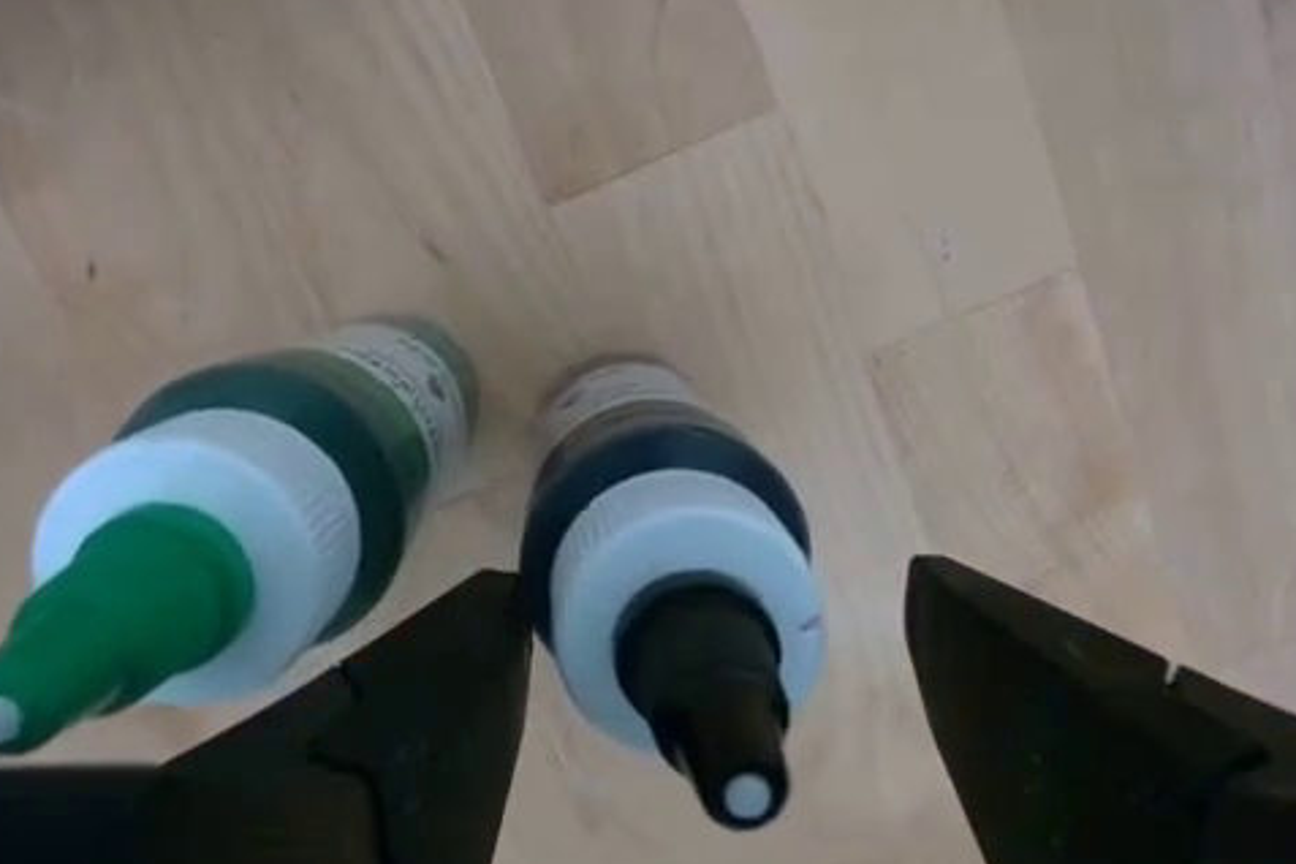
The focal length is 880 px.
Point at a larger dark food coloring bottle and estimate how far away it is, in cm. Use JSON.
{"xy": [672, 588], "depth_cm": 8.1}
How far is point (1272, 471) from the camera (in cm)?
19.0
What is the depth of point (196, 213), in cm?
16.5
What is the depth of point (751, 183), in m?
0.17
